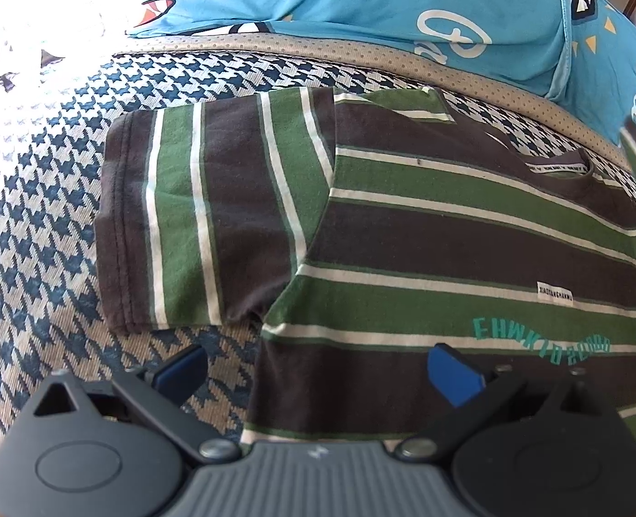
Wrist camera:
What is the distance between the camera and point 452,189? Answer in centimetres.
Approx. 21.1 centimetres
what is distance between point 279,108 and point 214,102
Answer in centimetres.
Approx. 5.0 centimetres
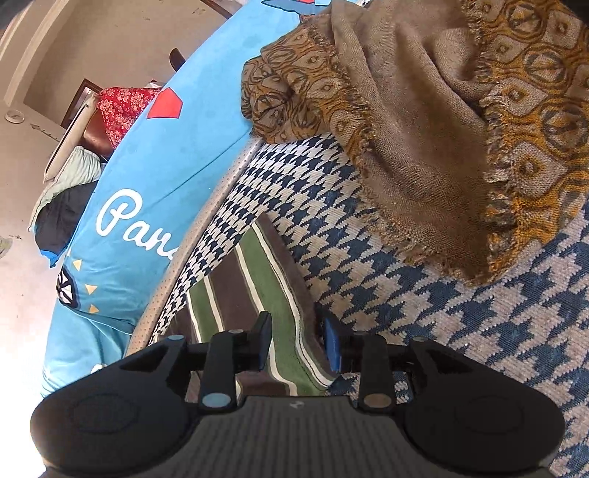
What is the distance between the camera and point 248,24? Answer in centimetres.
Approx. 33.6 centimetres
what is distance between point 248,24 and point 483,138
Answer in centimetres.
Approx. 43.8 centimetres
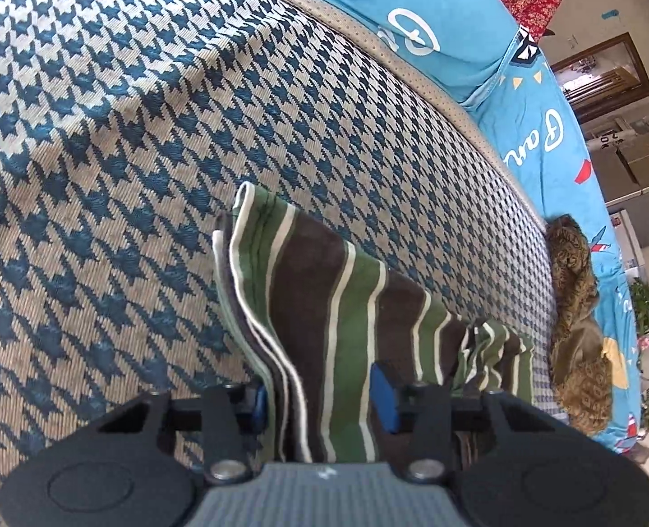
What is the distance between the camera and point 352,25? Answer in centimetres.
Approx. 30.3 centimetres
what is distance between point 348,12 and point 105,119
Answer in centimetres.
Approx. 29.8 centimetres
